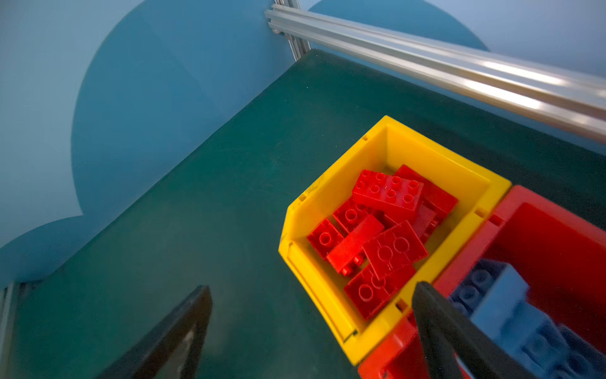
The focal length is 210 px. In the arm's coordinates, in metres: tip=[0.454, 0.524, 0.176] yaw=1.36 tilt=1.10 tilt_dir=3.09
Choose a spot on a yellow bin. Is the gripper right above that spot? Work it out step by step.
Yellow bin: pixel (330, 295)
Spot straight below the gripper: (339, 316)
Offset right in the image ≈ -0.006 m
Offset up in the image ≈ 0.016 m
Image right, in the arm's axes = (cos(yaw), sin(yaw)) = (cos(1.36), sin(1.36)) = (0.209, 0.978)
Image up, in the arm's axes = (-sin(yaw), cos(yaw)) = (-0.978, 0.209)
Move = offset right · image right + offset up · image up = -0.006 · (0.209, 0.978) + 0.016 · (-0.978, 0.209) = (-0.017, -0.003) m
New position = tip + move = (0.454, 0.524) + (-0.017, -0.003) = (0.437, 0.521) m
Distance to move = √((-0.017)² + (-0.003)²) = 0.017 m
Lined up (within 0.02 m)? 0.017 < 0.02, so yes
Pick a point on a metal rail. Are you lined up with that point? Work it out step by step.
Metal rail: pixel (459, 72)
Spot straight below the gripper: (339, 316)
Offset right in the image ≈ 0.162 m
Offset up in the image ≈ 0.213 m
Image right, in the arm's axes = (cos(yaw), sin(yaw)) = (cos(1.36), sin(1.36)) = (0.209, 0.978)
Image up, in the arm's axes = (-sin(yaw), cos(yaw)) = (-0.978, 0.209)
Move = offset right · image right + offset up · image up = 0.162 · (0.209, 0.978) + 0.213 · (-0.978, 0.209) = (-0.174, 0.203) m
New position = tip + move = (0.454, 0.524) + (-0.174, 0.203) = (0.280, 0.727) m
Distance to move = √((-0.174)² + 0.203²) = 0.267 m
Lined up (within 0.02 m)? 0.267 ≥ 0.02, so no
